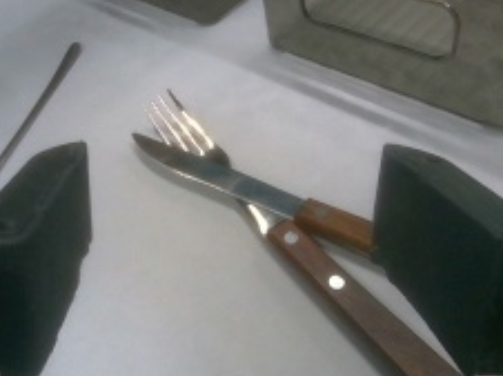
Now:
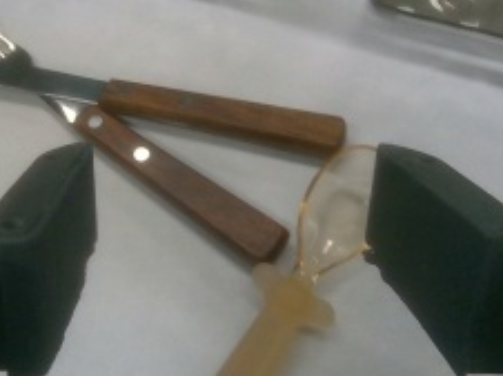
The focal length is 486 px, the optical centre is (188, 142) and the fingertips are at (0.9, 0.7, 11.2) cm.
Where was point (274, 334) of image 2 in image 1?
out of view
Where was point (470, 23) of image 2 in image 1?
out of view
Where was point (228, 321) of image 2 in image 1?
out of view
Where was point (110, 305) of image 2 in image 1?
out of view
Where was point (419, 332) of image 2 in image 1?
out of view
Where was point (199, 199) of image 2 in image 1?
[396, 345]
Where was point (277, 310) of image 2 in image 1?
out of view
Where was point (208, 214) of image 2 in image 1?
[406, 366]
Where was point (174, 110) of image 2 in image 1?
[373, 244]
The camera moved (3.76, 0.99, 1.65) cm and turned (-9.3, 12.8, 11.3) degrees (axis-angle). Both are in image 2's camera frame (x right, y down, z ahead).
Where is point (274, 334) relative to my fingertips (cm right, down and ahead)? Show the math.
Same point in image 1: out of view, so can't triangulate
Depth ≈ 14.4 cm
Right of the camera = (x - centre x) × depth / focal length = (274 - 188) × 14.4 / 486 = 2.5 cm
Down from the camera = (y - centre y) × depth / focal length = (334 - 142) × 14.4 / 486 = 5.7 cm
Offset = (right, down, depth) - fingertips = (2.5, 5.7, 14.4) - (0.9, 0.7, 11.2) = (1.6, 5.0, 3.2) cm
Is that point where the fingertips would close? no
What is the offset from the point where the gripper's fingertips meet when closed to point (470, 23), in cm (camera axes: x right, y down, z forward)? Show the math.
Same point in image 1: out of view, so can't triangulate
Depth ≈ 19.3 cm
Right of the camera = (x - centre x) × depth / focal length = (470 - 188) × 19.3 / 486 = 11.2 cm
Down from the camera = (y - centre y) × depth / focal length = (23 - 142) × 19.3 / 486 = -4.7 cm
Offset = (right, down, depth) - fingertips = (11.2, -4.7, 19.3) - (0.9, 0.7, 11.2) = (10.3, -5.4, 8.1) cm
Is that point where the fingertips would close? no
